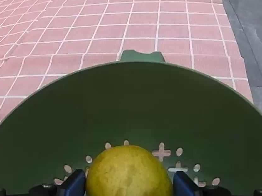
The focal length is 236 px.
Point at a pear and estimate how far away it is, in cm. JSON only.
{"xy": [129, 188], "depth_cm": 11.0}
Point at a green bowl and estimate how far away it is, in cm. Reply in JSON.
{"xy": [134, 103], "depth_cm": 18.1}
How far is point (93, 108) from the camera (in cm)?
18.1
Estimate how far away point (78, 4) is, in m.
0.400
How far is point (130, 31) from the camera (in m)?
0.323
